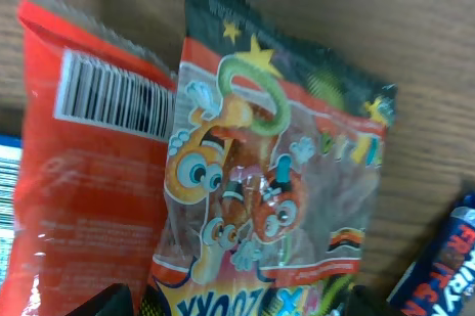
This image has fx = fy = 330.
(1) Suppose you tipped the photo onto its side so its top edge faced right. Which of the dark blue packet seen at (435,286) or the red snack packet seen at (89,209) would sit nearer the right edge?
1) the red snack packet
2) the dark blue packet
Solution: 1
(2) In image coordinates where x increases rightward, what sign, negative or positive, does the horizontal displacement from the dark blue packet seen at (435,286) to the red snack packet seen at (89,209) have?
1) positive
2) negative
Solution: 2
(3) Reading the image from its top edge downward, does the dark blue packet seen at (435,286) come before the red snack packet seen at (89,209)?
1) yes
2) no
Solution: 2
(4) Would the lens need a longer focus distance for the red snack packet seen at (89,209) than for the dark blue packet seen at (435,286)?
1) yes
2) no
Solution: 2
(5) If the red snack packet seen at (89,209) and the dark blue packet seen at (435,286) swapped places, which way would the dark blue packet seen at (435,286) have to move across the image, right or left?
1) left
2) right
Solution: 1
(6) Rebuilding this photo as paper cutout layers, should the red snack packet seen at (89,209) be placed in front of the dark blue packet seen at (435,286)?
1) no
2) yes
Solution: 2
